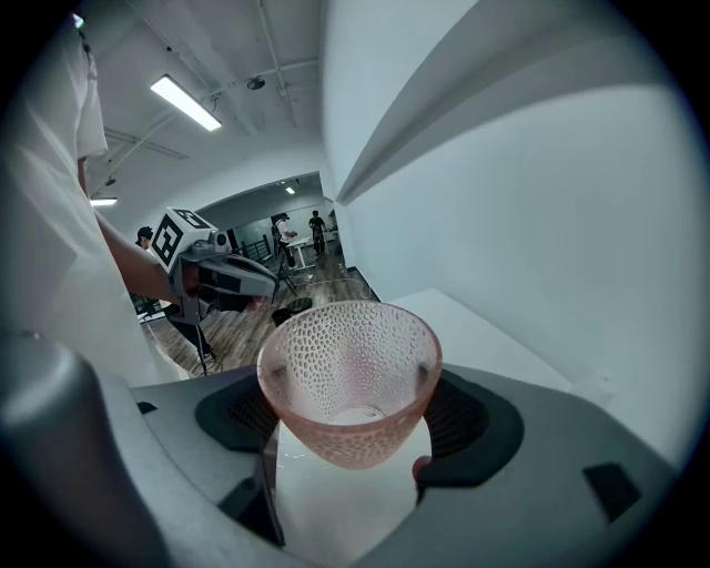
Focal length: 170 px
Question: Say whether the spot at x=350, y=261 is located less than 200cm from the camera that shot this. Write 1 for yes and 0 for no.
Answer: 0

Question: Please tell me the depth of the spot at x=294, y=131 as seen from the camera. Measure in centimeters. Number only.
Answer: 270.3

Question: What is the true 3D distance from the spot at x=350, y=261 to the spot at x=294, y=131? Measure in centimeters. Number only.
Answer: 309.7

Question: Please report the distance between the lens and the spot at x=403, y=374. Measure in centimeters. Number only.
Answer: 9.1

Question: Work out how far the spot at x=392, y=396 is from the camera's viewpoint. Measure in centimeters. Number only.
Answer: 9.9

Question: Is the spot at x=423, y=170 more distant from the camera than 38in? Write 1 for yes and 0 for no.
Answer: 0

